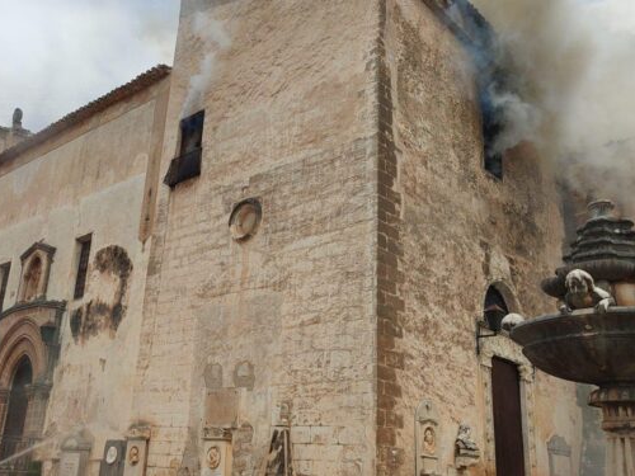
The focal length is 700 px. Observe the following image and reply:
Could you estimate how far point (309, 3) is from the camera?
10611 mm

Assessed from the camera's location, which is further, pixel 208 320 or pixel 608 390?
pixel 208 320

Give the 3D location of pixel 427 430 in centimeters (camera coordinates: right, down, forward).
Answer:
(131, 231, 853)

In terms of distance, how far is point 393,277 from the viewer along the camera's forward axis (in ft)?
28.1

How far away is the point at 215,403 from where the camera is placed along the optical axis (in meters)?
9.36

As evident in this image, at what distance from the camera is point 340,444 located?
7.90 metres

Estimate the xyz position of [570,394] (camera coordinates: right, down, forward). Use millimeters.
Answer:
(4317, 2674, 12394)

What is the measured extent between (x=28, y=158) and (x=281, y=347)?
10.9m

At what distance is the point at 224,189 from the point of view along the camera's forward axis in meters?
10.6

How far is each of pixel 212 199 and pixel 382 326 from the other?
3842 millimetres

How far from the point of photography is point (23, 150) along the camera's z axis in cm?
1702

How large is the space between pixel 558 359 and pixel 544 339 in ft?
0.66

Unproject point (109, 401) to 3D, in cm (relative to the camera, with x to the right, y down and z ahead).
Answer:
(-349, 276, 1154)

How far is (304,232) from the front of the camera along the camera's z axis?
920 cm

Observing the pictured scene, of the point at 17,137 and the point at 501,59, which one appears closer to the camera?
the point at 501,59

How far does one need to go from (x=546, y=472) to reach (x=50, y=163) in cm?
1215

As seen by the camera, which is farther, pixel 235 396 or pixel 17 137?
pixel 17 137

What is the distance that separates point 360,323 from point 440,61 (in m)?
4.86

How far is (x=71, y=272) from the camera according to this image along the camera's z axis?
44.9ft

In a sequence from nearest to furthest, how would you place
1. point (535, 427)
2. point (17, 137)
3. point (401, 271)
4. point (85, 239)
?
1. point (401, 271)
2. point (535, 427)
3. point (85, 239)
4. point (17, 137)

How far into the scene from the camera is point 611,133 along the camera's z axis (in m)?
13.4

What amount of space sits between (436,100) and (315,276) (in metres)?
3.57

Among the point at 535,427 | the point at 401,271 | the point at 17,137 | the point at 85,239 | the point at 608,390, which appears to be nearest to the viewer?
the point at 608,390
